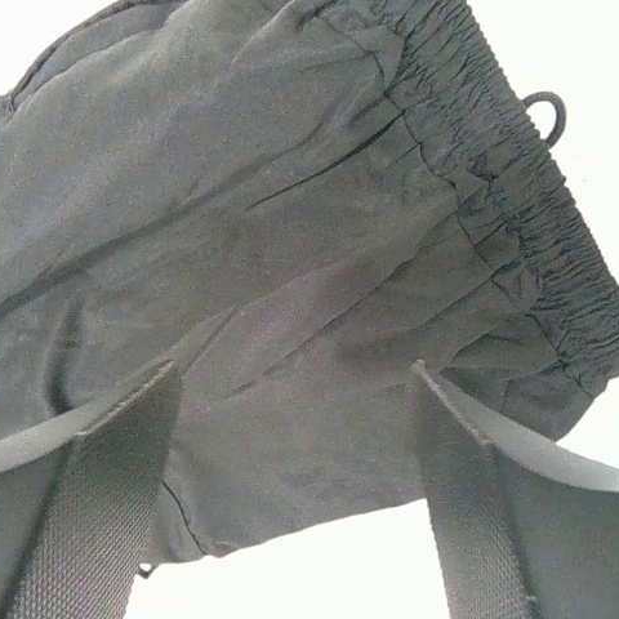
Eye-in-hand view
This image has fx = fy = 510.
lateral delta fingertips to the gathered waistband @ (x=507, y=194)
Right 3.5 in

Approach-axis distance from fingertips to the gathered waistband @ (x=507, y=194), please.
3.9 in

